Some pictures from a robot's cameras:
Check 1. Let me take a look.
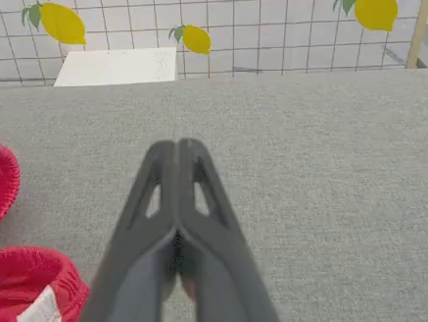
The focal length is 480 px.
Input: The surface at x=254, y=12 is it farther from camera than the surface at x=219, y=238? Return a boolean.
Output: true
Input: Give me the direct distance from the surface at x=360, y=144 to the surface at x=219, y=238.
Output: 28.1 centimetres
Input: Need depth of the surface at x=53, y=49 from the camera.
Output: 90.4 centimetres
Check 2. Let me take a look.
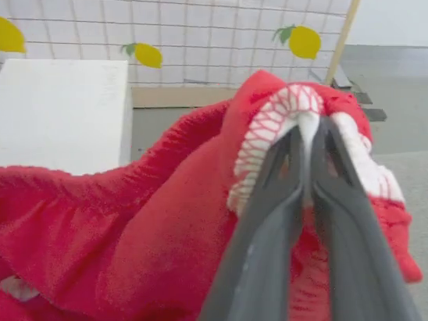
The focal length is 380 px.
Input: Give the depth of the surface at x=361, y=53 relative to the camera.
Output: 114.1 centimetres
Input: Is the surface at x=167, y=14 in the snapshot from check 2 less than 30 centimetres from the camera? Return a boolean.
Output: false
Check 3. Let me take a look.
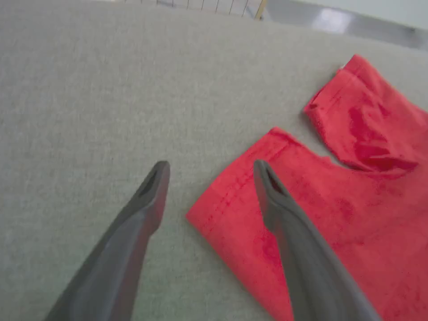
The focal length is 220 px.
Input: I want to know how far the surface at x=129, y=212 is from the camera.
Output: 7.8 centimetres
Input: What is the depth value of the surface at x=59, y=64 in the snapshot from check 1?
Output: 92.6 centimetres
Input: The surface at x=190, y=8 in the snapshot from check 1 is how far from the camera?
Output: 86.8 centimetres
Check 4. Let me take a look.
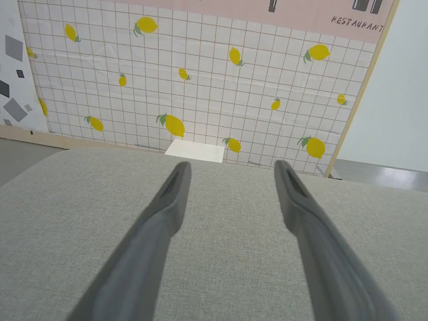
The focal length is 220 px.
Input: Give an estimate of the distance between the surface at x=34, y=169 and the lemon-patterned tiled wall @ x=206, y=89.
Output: 58.7 centimetres
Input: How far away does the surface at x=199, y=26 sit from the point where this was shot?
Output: 69.9 centimetres
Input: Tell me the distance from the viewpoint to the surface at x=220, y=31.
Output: 69.9 centimetres
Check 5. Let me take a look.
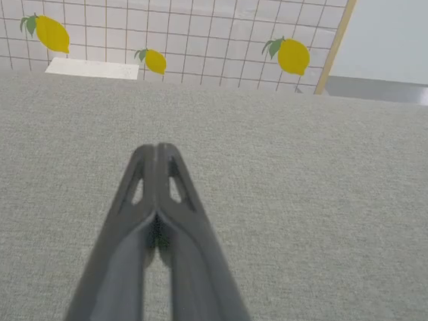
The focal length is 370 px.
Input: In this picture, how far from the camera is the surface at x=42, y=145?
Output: 27.7 centimetres
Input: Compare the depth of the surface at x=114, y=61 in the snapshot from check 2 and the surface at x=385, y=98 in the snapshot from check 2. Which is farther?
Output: the surface at x=385, y=98 in the snapshot from check 2
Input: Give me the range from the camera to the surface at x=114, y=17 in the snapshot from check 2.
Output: 72.8 centimetres
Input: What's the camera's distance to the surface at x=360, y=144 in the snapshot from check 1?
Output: 34.1 centimetres
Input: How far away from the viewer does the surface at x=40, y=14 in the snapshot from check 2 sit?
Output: 71.3 centimetres
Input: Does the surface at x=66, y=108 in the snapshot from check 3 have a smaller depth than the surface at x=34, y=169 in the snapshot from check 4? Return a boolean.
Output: true
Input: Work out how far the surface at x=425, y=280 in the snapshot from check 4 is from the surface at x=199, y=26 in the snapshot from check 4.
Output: 80.0 centimetres
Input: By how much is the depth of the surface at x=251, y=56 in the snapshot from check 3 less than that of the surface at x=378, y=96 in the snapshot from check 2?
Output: 80.6 centimetres
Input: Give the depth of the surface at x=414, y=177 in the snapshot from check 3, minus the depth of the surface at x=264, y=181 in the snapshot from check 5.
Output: -10.3 centimetres
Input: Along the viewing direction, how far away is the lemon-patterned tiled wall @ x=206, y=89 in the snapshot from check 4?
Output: 80.4 centimetres
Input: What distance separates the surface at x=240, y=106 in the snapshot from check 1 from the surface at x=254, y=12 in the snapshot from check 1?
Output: 55.0 centimetres
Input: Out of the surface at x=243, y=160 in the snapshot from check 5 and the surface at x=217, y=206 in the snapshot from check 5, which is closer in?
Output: the surface at x=217, y=206 in the snapshot from check 5
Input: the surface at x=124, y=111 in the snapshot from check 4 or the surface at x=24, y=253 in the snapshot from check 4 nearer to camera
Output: the surface at x=24, y=253 in the snapshot from check 4
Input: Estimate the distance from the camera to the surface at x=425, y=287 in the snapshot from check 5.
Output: 24.5 centimetres
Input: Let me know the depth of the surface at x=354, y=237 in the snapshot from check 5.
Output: 26.5 centimetres
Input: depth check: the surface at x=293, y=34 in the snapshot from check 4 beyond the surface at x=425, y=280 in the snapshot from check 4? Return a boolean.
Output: true
